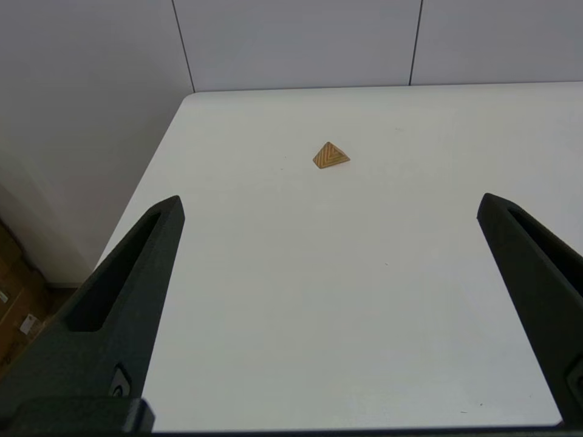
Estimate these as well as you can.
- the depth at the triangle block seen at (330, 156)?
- 0.551m
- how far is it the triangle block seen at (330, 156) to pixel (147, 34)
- 0.390m
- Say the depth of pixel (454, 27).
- 0.648m
